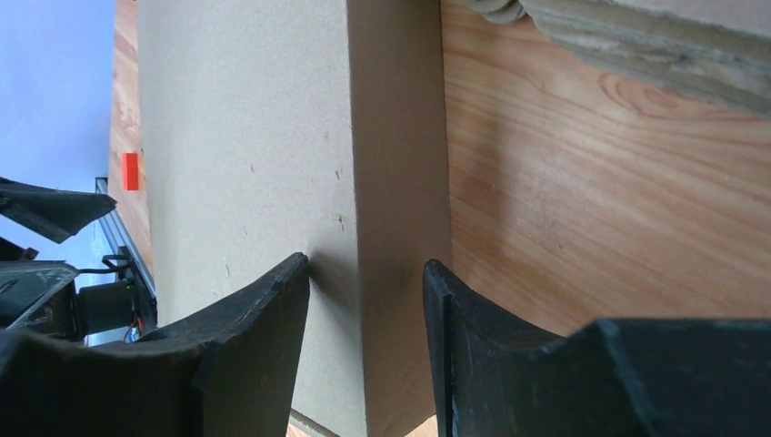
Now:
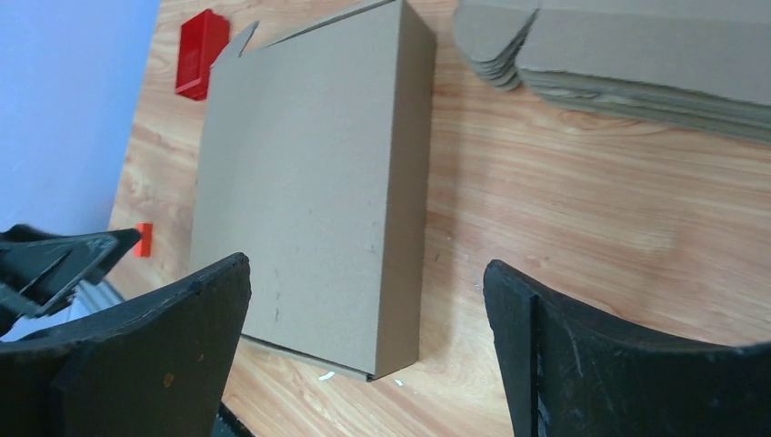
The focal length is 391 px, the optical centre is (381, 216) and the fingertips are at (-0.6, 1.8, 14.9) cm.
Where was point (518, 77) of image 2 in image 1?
[520, 7]
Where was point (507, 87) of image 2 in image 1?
[505, 18]
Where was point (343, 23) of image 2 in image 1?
out of view
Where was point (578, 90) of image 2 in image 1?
[629, 45]
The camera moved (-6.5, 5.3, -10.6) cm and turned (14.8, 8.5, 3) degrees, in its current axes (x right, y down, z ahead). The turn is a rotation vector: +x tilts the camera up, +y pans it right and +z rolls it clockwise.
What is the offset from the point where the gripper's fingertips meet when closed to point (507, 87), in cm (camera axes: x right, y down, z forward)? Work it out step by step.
Match in image 1: (505, 18)
Lens distortion: small
Without the rotation = (505, 18) rotated by (-14.8, -8.5, -3) degrees = (429, 133)
Disparity in x = 429 − 507 = -78 px
Pixels from centre = 429 − 381 = 48 px
Depth = (focal length × move right − pixels from centre × move ahead) / disparity = (391 × (-6.5) − 48 × (-10.6)) / (-78) = (-2541.5 − (-508.8)) / (-78) = -2032.7 / (-78) = 26.1 cm
Right of the camera = (x − centre x) × depth / focal length = (507 − 381) × 26.1 / 391 = 8.4 cm
Down from the camera = (y − centre y) × depth / focal length = (87 − 216) × 26.1 / 391 = -8.6 cm
Offset = (right, down, depth) − fingertips = (8.4, -8.6, 26.1) − (-0.6, 1.8, 14.9) = (9.0, -10.4, 11.2) cm
Between the fingers? no
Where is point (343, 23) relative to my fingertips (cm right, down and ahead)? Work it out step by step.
Match in image 1: out of view, so can't triangulate
Estimated depth ≈ 29.1 cm
Right of the camera = (x − centre x) × depth / focal length = (343 − 381) × 29.1 / 391 = -2.8 cm
Down from the camera = (y − centre y) × depth / focal length = (23 − 216) × 29.1 / 391 = -14.4 cm
Offset = (right, down, depth) − fingertips = (-2.8, -14.4, 29.1) − (-0.6, 1.8, 14.9) = (-2.2, -16.2, 14.2) cm
Between the fingers? no
